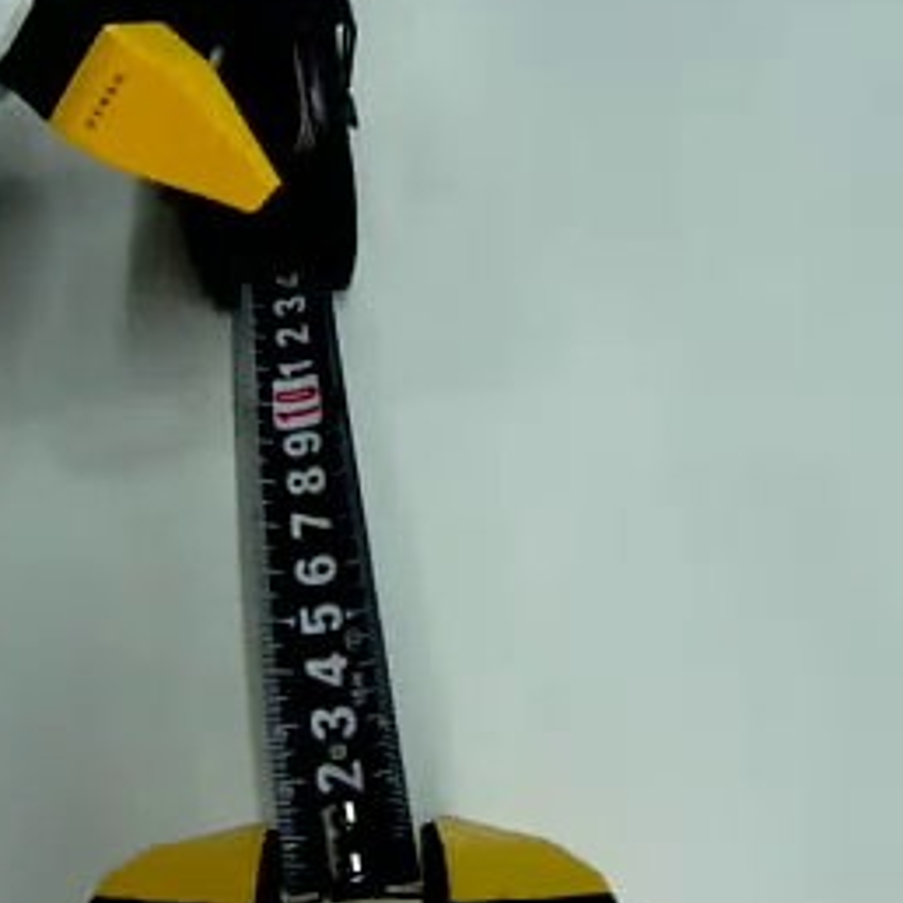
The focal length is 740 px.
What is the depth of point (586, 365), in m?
0.178
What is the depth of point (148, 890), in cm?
8.3
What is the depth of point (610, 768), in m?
0.133
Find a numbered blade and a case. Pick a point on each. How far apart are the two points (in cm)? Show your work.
Numbered blade: pixel (316, 610), depth ≈ 13.3 cm
Case: pixel (278, 85), depth ≈ 14.9 cm
Difference in the image plane ≈ 11.3 cm
Depth difference = 14.9 − 13.3 = 1.6 cm
Distance = √(difference in the image plane² + depth difference²) = √(11.3² + 1.6²) = 11.4 cm
